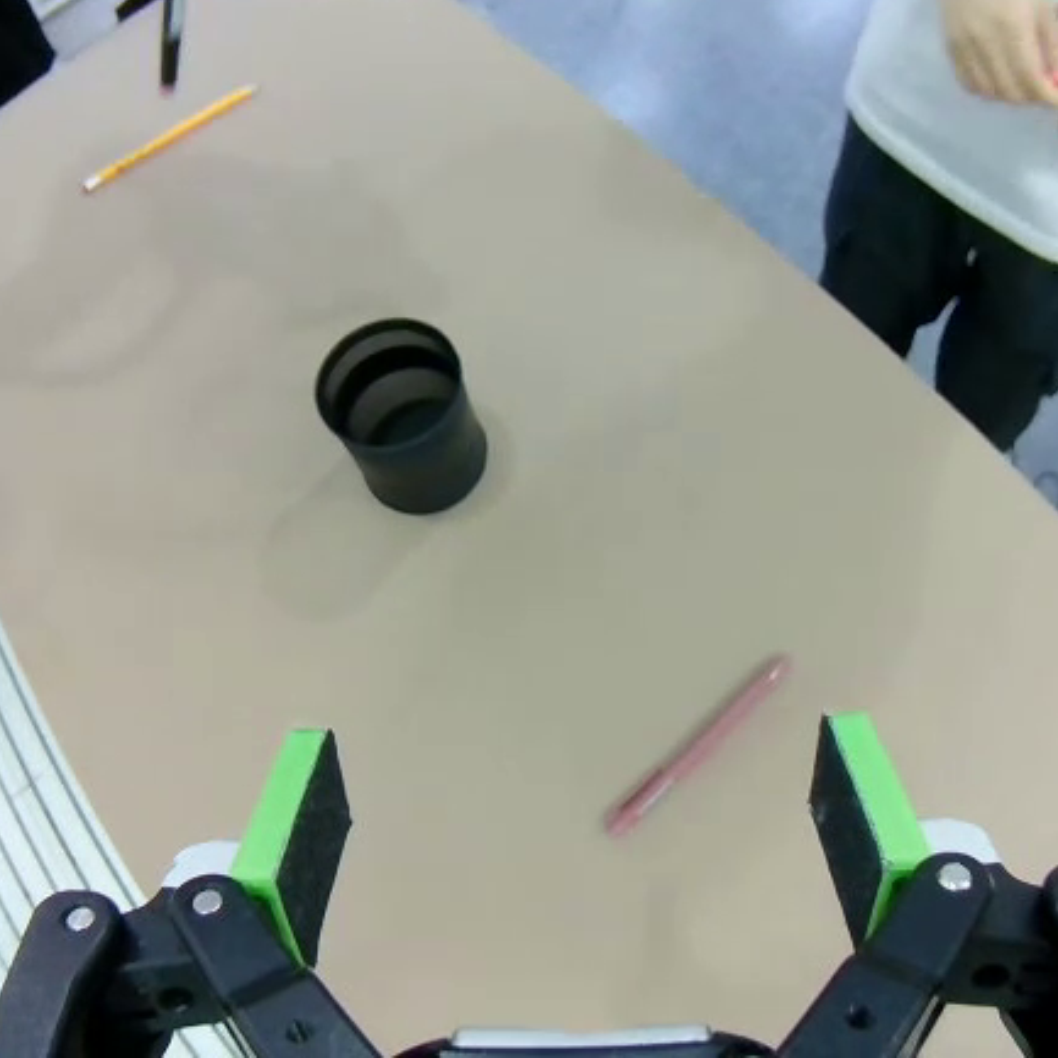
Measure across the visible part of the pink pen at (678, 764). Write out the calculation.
Physical size ≈ 14.3 cm
Opposite edges: (609, 832), (790, 657)
Size in the image = √((790 − 609)² + (832 − 657)²) = 252 px
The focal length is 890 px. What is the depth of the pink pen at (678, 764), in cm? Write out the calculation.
Distance = focal length × physical size / size in the image = 890 × 14.3 / 252 = 50.5 cm
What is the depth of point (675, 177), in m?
0.637
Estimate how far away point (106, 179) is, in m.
0.688
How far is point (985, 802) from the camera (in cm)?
45.9
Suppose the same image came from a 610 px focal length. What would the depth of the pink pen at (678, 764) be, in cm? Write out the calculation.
Distance = focal length × physical size / size in the image = 610 × 14.3 / 252 = 34.6 cm
